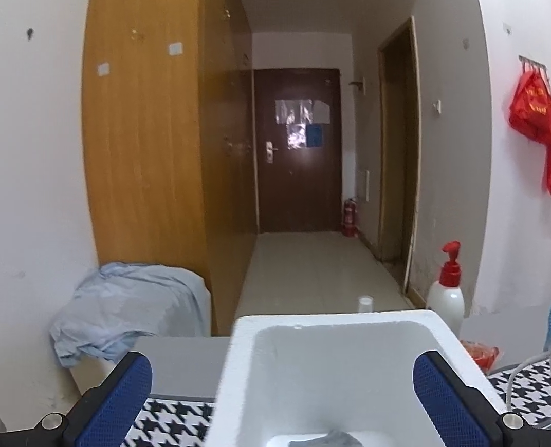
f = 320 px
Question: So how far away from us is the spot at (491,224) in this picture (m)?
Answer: Maybe 1.213 m.

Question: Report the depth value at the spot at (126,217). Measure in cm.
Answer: I'd say 135.4 cm.

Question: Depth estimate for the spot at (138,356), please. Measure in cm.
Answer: 9.5 cm or so.

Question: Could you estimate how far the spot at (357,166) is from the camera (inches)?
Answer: It's roughly 142.3 in from the lens.

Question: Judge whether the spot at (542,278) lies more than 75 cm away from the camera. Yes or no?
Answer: Yes

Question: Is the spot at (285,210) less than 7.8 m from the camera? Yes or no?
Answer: Yes

